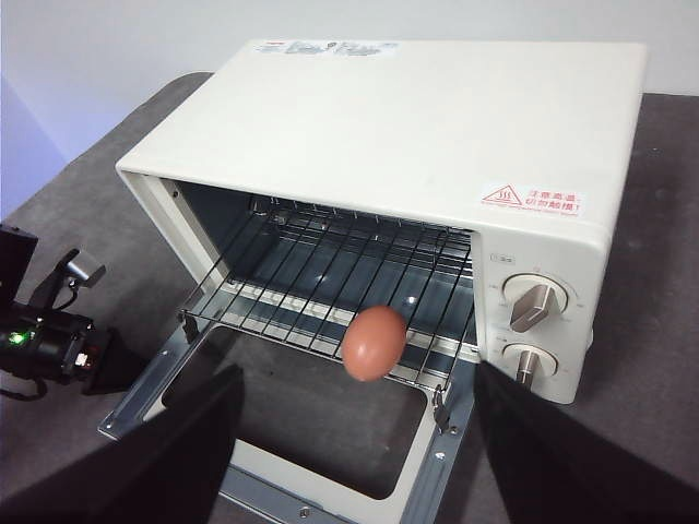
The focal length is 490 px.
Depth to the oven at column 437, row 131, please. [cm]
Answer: about 33.4cm
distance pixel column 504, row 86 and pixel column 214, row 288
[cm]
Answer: about 33.6cm
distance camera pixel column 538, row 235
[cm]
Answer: about 25.8cm
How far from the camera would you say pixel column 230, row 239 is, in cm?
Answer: about 49.6cm
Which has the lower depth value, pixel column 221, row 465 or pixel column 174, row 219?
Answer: pixel column 221, row 465
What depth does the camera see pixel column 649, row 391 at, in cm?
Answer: about 39.1cm
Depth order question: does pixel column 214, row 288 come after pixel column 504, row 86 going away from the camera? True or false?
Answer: true
